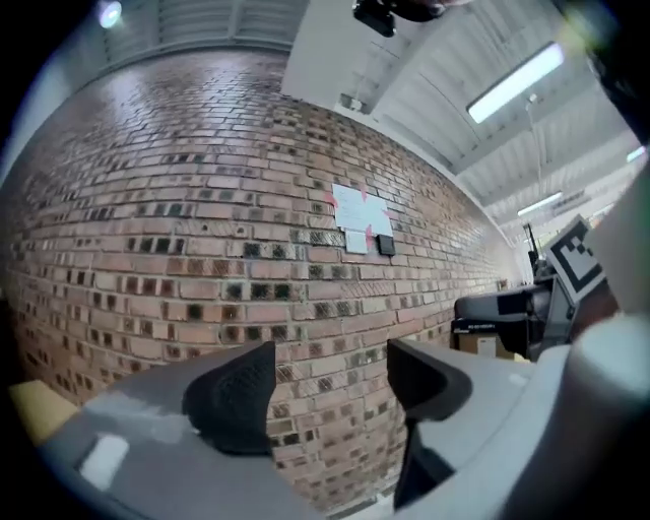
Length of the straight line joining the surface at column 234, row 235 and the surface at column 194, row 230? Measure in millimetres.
Just about 127 mm.
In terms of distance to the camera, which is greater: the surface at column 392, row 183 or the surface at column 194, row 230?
The surface at column 392, row 183 is the farther one.
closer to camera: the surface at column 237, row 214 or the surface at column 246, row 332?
Closer: the surface at column 246, row 332
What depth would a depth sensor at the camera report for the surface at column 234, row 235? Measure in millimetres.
416 mm or so.
